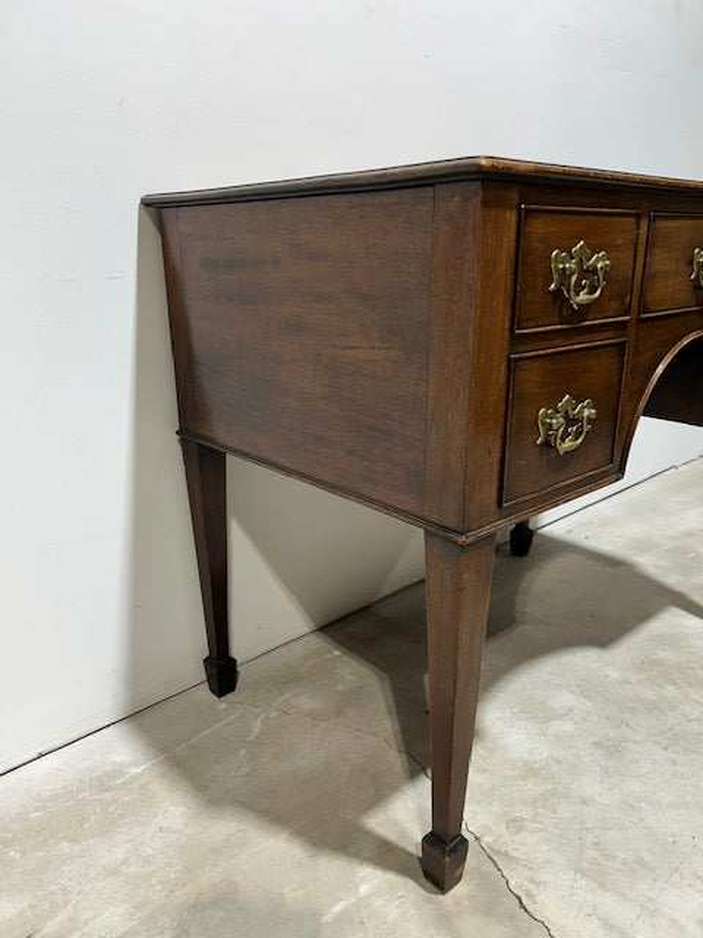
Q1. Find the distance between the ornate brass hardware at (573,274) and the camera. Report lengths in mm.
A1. 983 millimeters

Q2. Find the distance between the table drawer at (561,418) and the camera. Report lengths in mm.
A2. 1029 millimeters

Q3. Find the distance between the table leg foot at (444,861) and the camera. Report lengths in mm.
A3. 1112 millimeters

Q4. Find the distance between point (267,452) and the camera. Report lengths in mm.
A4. 1204 millimeters

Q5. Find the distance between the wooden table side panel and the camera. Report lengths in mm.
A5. 1082 millimeters

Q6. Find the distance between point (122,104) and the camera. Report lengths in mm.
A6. 1226 millimeters

